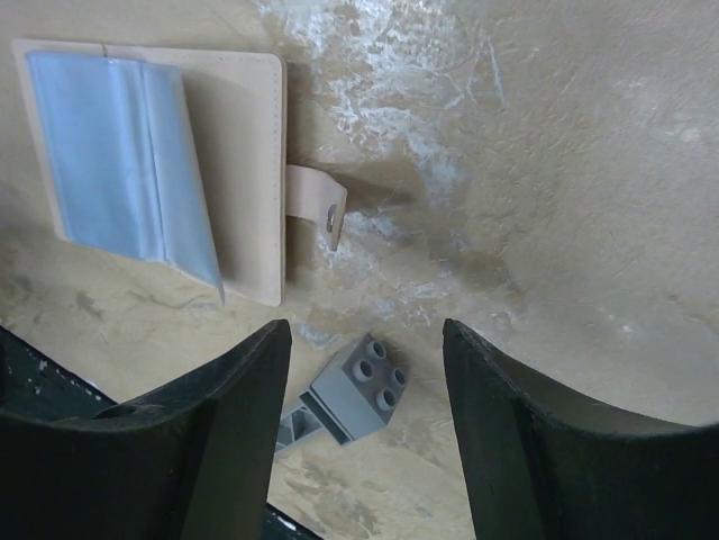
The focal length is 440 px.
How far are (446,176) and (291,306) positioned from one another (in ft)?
0.327

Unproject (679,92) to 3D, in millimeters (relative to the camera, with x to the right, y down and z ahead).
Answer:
(95, -56, 133)

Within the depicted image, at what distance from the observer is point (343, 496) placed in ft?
0.845

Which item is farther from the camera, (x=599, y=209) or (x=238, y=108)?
(x=238, y=108)

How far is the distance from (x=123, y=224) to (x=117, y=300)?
67mm

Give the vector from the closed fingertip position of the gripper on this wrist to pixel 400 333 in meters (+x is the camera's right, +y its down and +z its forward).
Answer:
(0.016, 0.008, 0.052)

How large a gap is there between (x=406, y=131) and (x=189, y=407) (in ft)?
0.420

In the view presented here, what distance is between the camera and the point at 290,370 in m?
0.234

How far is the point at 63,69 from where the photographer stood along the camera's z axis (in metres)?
0.199

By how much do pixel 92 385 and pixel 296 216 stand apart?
227mm

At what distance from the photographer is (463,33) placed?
0.148m

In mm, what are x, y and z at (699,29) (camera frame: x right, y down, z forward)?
(95, -71, 126)

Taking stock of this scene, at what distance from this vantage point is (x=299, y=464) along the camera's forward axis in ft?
0.854

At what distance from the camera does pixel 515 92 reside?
14.9 centimetres

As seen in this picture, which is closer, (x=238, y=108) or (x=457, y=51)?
(x=457, y=51)

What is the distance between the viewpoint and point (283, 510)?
0.930ft

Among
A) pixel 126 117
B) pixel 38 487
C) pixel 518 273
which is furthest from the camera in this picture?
pixel 126 117

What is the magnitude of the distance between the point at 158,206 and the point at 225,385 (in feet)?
0.495

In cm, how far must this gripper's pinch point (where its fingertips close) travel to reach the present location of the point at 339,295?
5.8

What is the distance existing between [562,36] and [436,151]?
53 millimetres

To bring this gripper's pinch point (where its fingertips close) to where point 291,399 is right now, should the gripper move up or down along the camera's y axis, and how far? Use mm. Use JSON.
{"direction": "down", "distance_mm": 49}

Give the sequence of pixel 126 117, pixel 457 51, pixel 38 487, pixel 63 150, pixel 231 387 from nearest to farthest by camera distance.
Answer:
1. pixel 38 487
2. pixel 231 387
3. pixel 457 51
4. pixel 126 117
5. pixel 63 150

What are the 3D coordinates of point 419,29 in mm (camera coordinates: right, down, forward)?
(18, -86, 152)

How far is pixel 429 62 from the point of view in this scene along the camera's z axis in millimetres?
155

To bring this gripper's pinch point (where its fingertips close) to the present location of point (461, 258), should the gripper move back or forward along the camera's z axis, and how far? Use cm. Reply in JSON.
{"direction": "forward", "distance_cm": 2.8}

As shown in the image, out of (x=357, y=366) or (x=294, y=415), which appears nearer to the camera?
(x=357, y=366)

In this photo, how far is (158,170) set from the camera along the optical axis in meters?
0.200
